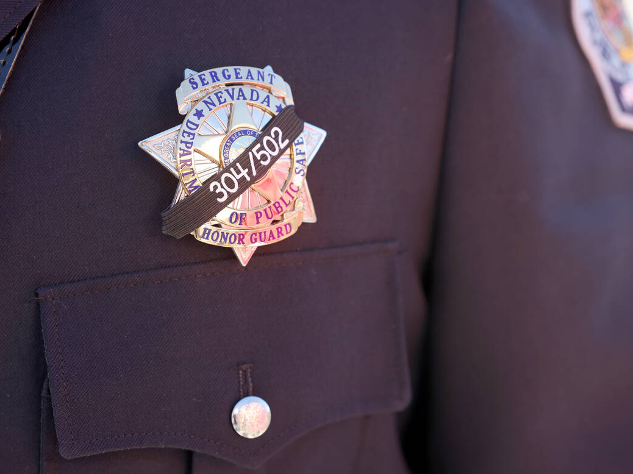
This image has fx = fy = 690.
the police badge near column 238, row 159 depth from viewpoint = 25.8 centimeters.
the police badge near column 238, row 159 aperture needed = 7.6 centimeters.
